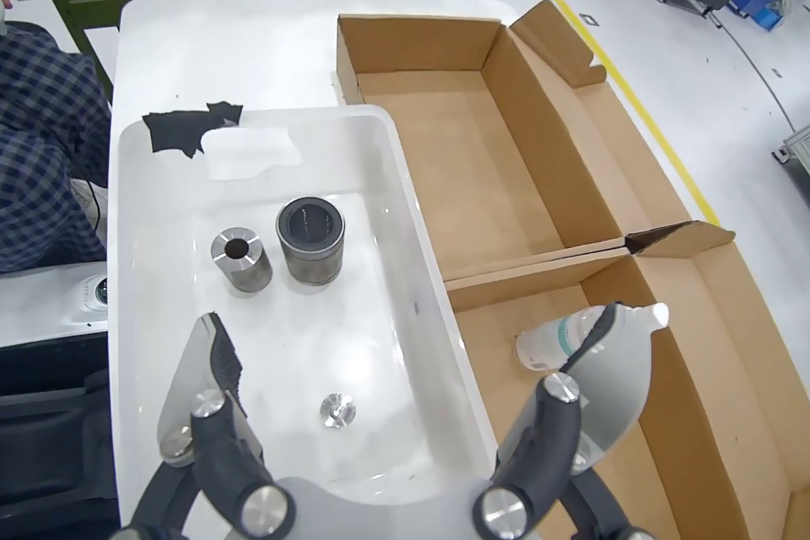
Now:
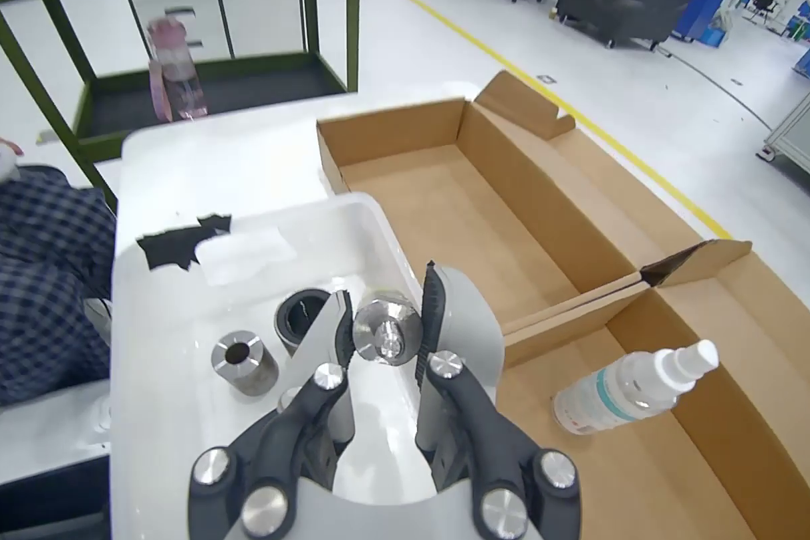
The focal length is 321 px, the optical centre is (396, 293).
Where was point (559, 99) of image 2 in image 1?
[596, 46]
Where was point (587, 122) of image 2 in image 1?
[617, 77]
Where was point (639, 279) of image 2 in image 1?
[622, 244]
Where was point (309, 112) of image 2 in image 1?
[330, 3]
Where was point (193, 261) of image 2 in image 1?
[198, 150]
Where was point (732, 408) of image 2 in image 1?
[670, 371]
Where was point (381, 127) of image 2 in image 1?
[405, 38]
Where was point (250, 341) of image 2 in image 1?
[250, 239]
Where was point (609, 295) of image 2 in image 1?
[591, 254]
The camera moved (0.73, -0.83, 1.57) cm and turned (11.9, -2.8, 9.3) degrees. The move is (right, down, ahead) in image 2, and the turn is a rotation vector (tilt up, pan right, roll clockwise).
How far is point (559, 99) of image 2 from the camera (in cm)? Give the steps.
Match in image 1: (596, 46)
Lens distortion: too large to triangulate
Depth by eye: about 191.6 cm
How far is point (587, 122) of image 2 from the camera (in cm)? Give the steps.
Match in image 1: (617, 77)
Lens distortion: too large to triangulate
Depth by eye: about 179.3 cm
